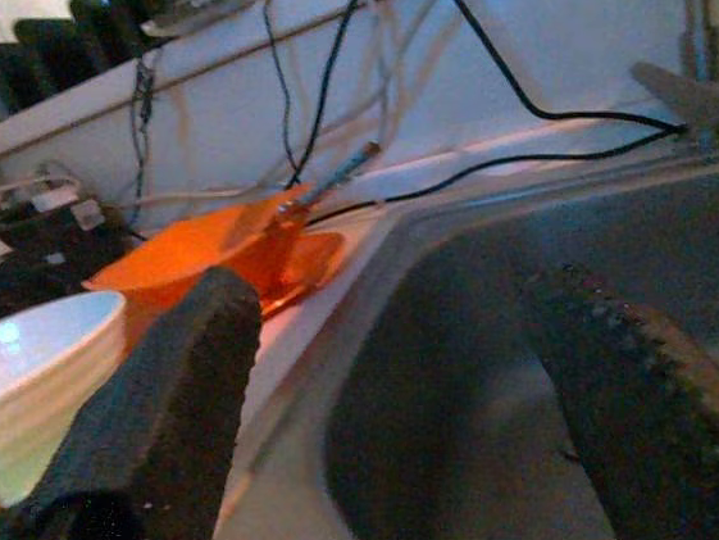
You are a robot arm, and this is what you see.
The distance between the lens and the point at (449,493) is 14.6 inches.
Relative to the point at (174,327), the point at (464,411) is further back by 13.7 inches.
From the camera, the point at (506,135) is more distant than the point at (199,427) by 17.8 inches.
